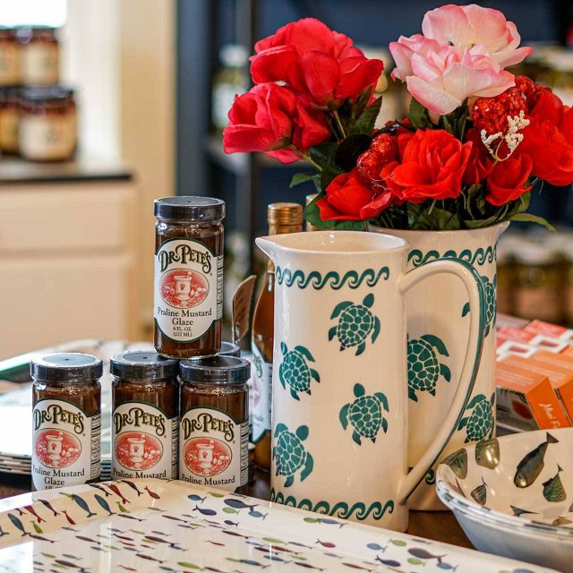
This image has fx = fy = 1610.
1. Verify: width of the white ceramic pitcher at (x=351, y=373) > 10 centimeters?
Yes.
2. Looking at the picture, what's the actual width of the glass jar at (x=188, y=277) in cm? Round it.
5
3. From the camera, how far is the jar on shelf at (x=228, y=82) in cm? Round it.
316
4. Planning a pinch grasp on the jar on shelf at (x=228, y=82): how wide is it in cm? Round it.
7
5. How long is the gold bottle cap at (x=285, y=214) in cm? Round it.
3
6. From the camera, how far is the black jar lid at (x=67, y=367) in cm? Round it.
125
